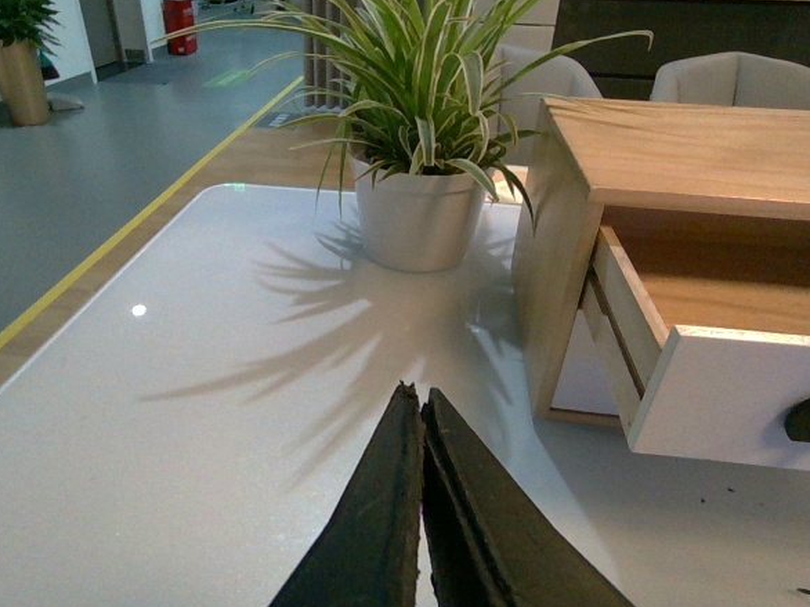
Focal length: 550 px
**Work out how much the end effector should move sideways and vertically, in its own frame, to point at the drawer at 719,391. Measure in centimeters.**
right by 15.6 centimeters / down by 10.1 centimeters

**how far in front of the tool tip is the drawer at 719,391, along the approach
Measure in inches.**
4.7 inches

